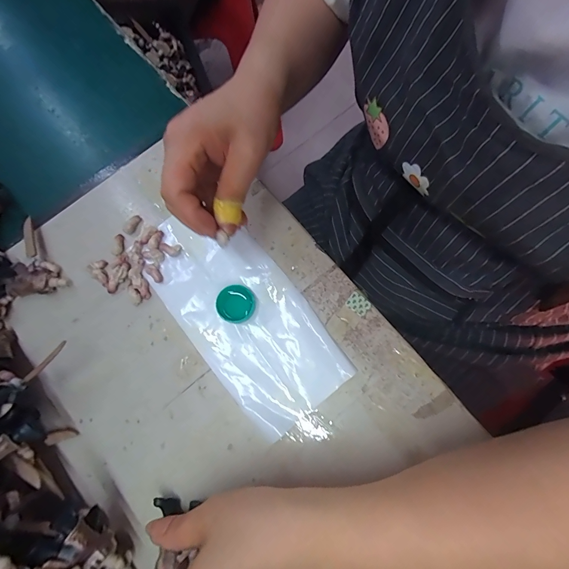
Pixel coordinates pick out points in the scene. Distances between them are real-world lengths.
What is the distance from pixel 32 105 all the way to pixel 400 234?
0.629 m

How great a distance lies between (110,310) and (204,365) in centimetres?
10.0

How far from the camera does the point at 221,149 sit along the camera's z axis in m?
0.225

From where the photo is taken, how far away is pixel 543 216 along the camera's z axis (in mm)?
196

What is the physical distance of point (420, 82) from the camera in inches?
8.98

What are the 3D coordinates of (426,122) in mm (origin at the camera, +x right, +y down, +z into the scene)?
(100, -115, 235)

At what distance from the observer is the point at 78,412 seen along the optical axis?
11.00 inches

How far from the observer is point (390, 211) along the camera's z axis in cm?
34.3

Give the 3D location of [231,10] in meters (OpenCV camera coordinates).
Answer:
(-0.120, -0.626, 0.760)

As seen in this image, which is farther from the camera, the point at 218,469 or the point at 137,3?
the point at 137,3

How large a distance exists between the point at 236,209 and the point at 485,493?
230 millimetres

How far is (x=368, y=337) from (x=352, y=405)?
0.185 ft

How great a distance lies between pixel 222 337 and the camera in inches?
11.26

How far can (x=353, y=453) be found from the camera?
260 millimetres

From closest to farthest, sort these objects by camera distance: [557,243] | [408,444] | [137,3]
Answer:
[557,243], [408,444], [137,3]

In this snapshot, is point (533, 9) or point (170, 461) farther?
point (170, 461)

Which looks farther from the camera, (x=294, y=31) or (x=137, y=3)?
(x=137, y=3)

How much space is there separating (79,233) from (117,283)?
0.229 feet

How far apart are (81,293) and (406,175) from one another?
1.011ft

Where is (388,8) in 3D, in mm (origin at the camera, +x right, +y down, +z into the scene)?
(73, -193, 233)

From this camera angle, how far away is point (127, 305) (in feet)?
0.970

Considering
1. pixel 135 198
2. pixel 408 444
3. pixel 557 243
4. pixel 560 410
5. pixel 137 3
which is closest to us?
pixel 557 243

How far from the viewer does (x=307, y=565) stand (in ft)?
0.593
